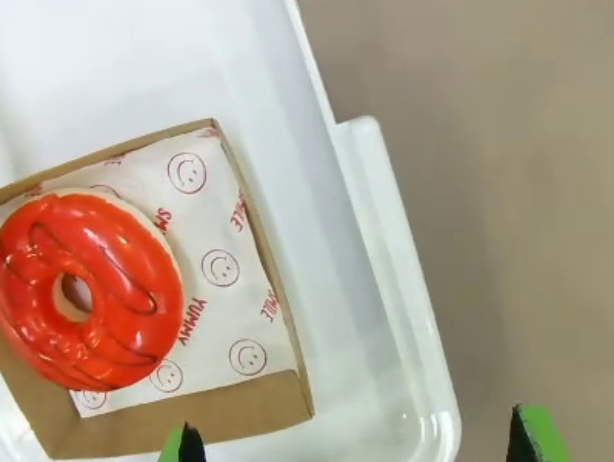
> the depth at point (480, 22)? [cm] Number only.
21.9
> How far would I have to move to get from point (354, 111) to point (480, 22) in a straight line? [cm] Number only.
6.7
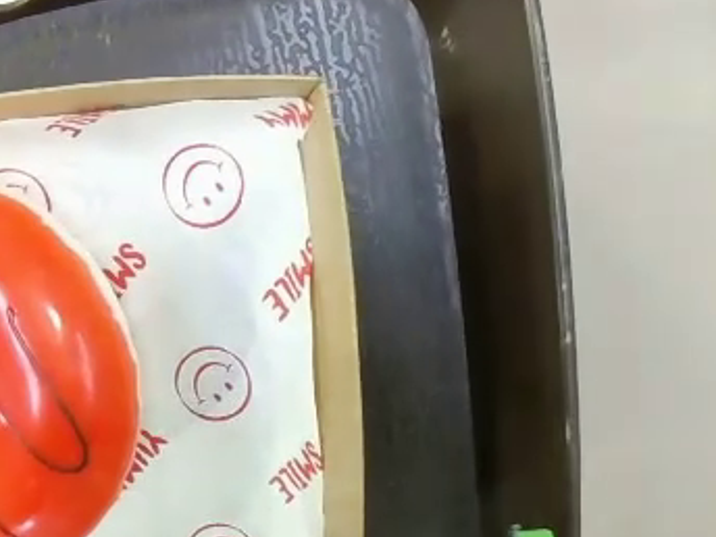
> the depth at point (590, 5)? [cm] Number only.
40.2
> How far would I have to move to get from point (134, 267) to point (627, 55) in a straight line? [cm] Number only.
34.9
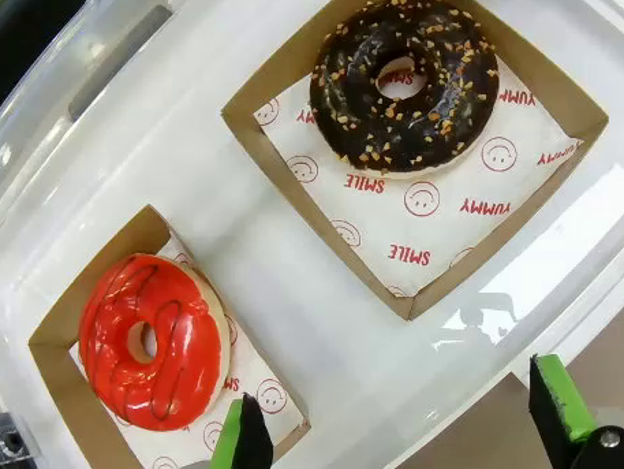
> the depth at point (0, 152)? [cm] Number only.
30.3
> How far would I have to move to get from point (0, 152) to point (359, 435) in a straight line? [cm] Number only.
30.1
